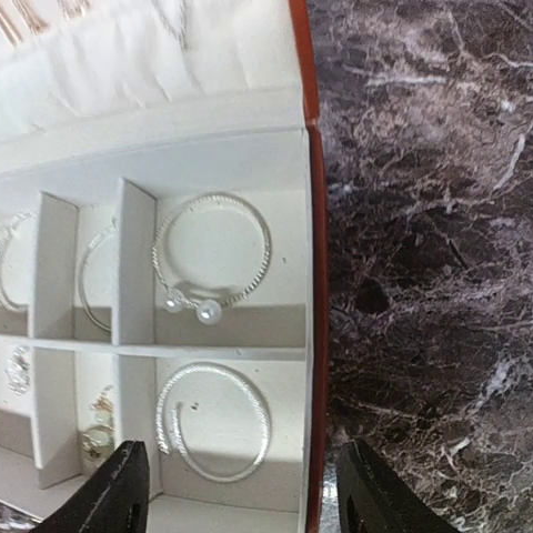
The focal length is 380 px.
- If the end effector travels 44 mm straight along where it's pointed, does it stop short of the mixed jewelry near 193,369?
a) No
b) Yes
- b) Yes
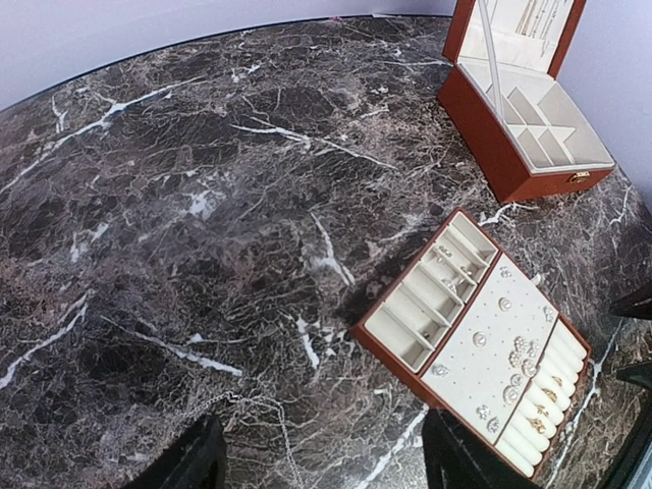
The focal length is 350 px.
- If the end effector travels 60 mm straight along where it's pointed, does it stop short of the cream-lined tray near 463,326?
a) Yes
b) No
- a) Yes
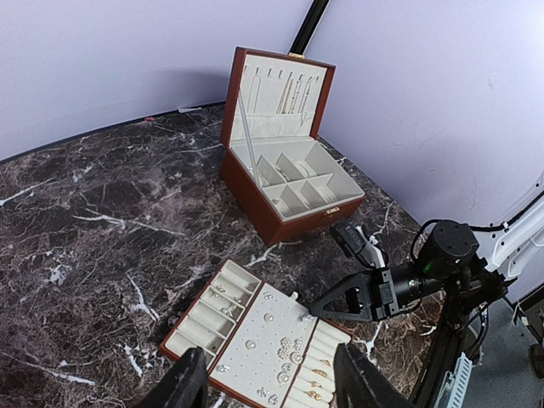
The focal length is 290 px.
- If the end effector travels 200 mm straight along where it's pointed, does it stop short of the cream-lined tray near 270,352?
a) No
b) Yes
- a) No
